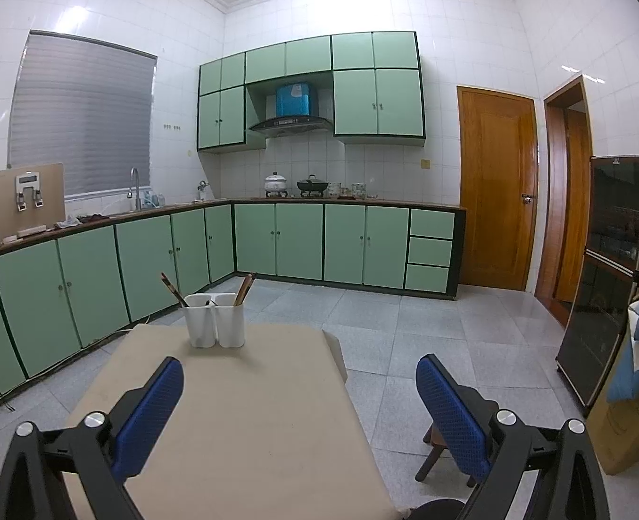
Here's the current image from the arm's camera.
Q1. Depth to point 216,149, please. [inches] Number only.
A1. 115.6

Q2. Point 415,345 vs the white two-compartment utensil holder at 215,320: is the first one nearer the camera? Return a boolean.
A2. False

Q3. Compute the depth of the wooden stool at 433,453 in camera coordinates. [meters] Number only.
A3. 0.709

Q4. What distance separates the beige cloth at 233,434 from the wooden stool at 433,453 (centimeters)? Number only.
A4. 66.5

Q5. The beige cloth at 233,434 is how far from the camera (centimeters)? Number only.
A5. 41.4

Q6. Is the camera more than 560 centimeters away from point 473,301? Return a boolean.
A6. False

